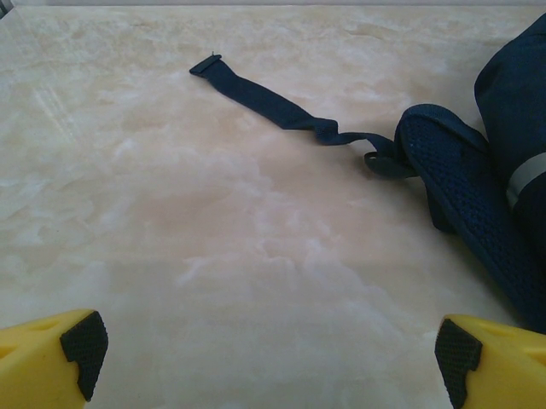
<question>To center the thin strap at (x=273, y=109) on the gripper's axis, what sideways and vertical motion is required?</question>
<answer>Right: 2 mm / up: 30 mm.</answer>
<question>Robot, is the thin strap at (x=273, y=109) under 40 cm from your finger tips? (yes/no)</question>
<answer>Yes.</answer>
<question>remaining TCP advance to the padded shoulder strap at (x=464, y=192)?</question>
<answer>72 mm.</answer>
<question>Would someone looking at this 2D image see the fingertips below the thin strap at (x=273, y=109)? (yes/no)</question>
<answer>Yes.</answer>
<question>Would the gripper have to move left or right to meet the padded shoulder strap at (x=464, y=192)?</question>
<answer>Right.</answer>
